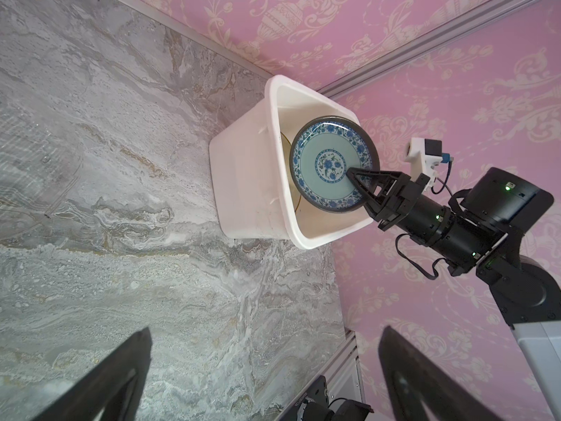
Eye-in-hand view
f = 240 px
**From the camera, how far is the spot at x=505, y=82? (Unit: centimeters) Just the number.**
55.0

**Work out how far the spot at x=214, y=157 is from the camera's viewpoint. (Unit: centimeters) Just the number.**
41.7

**Pick the nearer of the spot at x=451, y=341 and the spot at x=204, y=247.**
spot at x=204, y=247

